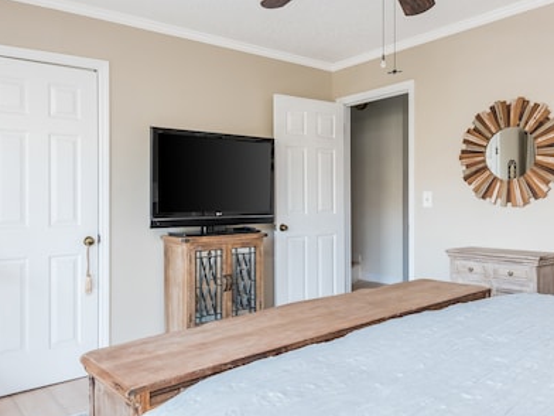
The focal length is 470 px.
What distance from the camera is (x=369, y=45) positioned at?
3.99 metres

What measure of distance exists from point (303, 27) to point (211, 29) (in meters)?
0.70

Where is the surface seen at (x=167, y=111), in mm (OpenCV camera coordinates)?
(-831, -739, 3596)

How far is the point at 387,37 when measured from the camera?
377 centimetres

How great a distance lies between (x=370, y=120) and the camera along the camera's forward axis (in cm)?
621

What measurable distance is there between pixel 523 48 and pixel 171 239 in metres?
2.78

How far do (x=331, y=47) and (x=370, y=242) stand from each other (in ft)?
9.76

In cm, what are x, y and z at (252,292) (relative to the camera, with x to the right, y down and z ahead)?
(-18, 64, 357)

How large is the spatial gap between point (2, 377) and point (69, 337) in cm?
43

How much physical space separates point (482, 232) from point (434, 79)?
125cm

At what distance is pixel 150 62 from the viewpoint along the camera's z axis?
3517 millimetres

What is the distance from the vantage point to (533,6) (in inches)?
120

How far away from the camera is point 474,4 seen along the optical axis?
3136mm

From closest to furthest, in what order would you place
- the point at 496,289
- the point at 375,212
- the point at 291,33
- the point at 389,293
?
the point at 389,293, the point at 496,289, the point at 291,33, the point at 375,212

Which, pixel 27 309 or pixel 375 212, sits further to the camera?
pixel 375 212

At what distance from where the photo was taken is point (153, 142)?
324cm

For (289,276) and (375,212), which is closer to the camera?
(289,276)

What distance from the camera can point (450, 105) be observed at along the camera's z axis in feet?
11.7

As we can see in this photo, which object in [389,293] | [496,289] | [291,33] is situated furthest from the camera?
[291,33]

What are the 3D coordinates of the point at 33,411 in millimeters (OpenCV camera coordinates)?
(-1403, 1170, 2735)

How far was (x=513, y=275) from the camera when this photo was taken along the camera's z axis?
2895mm

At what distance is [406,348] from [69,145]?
106 inches
